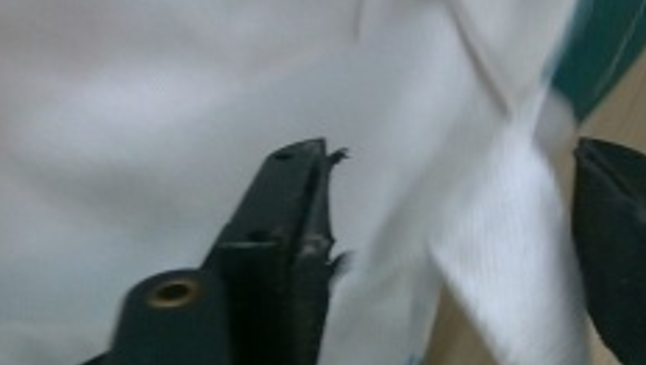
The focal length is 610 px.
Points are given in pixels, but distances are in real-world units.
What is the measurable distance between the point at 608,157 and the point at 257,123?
0.102 m

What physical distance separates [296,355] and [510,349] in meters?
0.036

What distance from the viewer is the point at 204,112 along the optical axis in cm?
17.2

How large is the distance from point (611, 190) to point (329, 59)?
103 millimetres

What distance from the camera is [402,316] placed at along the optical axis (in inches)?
5.26

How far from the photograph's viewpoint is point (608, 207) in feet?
0.266

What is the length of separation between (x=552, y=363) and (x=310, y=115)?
0.096 m

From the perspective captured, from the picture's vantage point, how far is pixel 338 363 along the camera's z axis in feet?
0.433

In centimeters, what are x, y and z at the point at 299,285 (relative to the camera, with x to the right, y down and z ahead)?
(-0.3, 1.2, 7.6)

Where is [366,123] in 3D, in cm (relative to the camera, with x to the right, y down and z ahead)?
(1.2, -1.6, 15.9)

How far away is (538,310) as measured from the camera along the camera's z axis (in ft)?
0.299

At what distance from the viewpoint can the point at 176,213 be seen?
16.5 cm

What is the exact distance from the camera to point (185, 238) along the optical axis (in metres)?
0.162

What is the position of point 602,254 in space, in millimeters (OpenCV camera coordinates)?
(41, 11, 84)

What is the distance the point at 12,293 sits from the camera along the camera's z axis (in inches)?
6.30

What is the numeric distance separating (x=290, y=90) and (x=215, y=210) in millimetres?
38

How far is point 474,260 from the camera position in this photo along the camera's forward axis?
0.095 m
